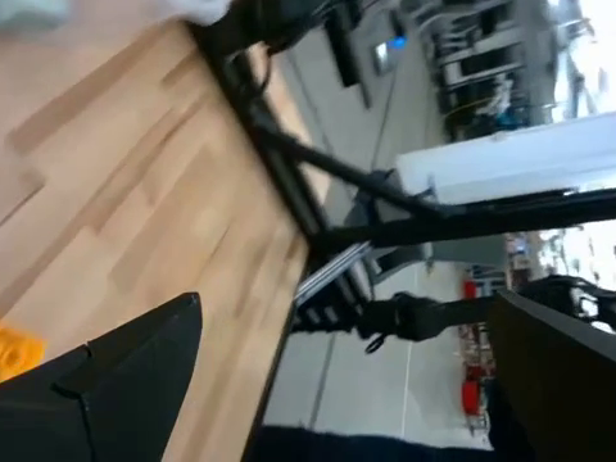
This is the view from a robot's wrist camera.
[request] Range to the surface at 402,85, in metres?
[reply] Its depth is about 5.048 metres.
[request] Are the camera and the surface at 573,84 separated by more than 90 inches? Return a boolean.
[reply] True
